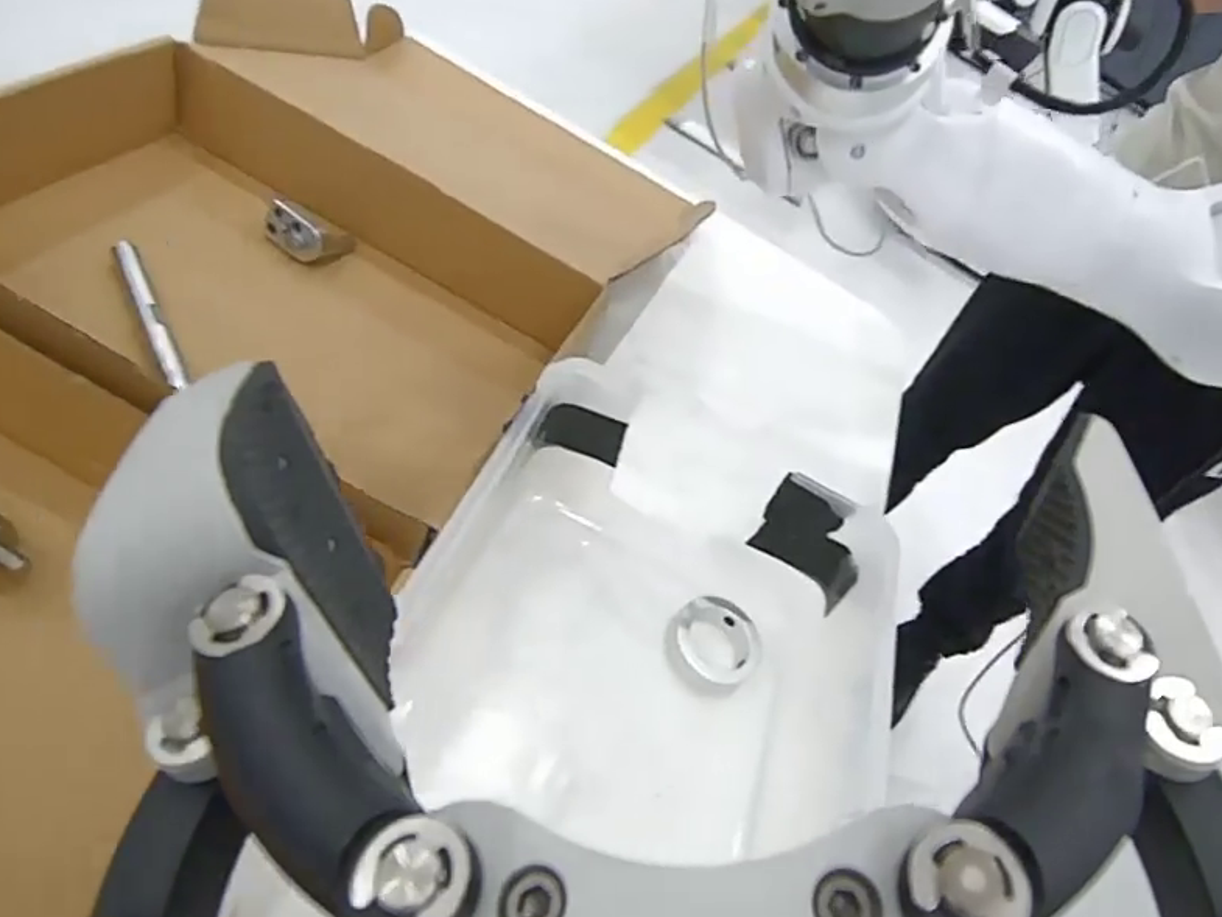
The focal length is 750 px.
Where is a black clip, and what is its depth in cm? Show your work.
Position in the image: (808, 536)
Endpoints: (769, 500), (858, 574)
Size in pixels = sqrt((858 - 769)^2 + (574 - 500)^2) = 116 px
True size: about 6.2 cm
Depth = focal length * true size / size in pixels = 750 * 6.2 / 116 = 40.1 cm
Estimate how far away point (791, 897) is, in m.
0.060
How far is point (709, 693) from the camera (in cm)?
38.4
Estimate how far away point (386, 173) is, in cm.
45.8
